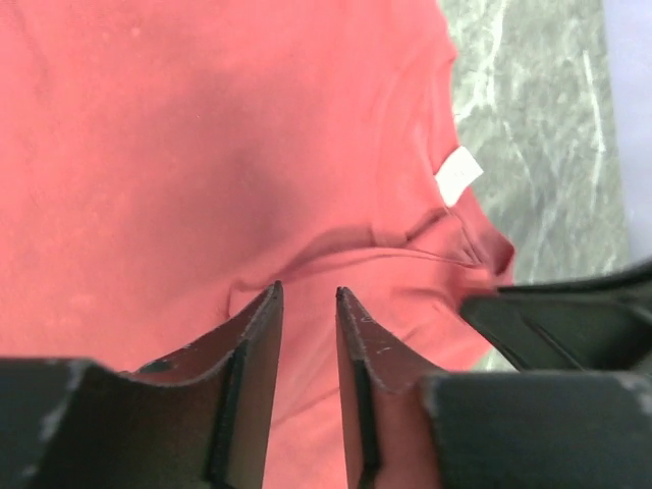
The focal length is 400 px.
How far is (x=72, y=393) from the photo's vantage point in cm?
3.3

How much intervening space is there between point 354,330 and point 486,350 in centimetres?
26.6

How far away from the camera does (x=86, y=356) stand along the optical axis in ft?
0.58

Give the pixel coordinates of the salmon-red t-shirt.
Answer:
(143, 153)

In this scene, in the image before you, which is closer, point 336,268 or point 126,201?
point 126,201

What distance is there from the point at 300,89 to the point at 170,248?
0.348 ft

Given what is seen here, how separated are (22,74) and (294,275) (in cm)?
14.9

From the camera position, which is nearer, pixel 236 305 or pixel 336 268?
pixel 236 305

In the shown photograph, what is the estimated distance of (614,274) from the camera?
0.705 ft

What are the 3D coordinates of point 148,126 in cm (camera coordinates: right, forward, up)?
(-7.8, 17.6, 5.3)

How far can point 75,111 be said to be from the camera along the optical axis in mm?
161

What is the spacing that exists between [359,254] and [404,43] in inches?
5.24

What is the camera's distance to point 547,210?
1.174 ft

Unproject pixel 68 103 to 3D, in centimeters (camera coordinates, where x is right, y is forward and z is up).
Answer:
(-10.3, 15.9, 5.8)

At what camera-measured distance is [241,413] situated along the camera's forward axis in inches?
3.15

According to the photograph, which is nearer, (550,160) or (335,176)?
(335,176)

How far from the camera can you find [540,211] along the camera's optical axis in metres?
0.35

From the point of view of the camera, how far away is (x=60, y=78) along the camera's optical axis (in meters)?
0.16
